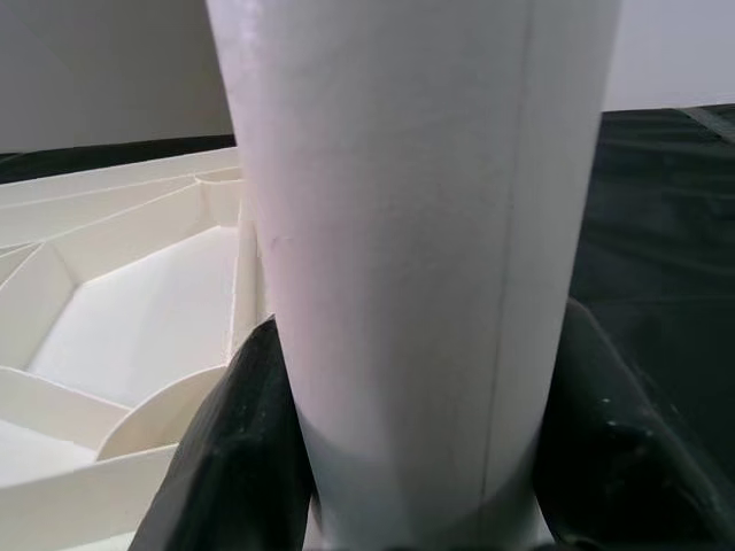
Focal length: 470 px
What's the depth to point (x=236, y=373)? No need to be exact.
Roughly 67 millimeters from the viewpoint.

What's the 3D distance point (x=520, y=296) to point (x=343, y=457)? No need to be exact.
It's about 30 millimeters.

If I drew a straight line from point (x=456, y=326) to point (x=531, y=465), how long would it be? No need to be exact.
roughly 27 millimeters

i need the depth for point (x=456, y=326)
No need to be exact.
Maybe 52 millimeters.

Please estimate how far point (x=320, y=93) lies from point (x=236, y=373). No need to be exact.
Around 41 millimeters.

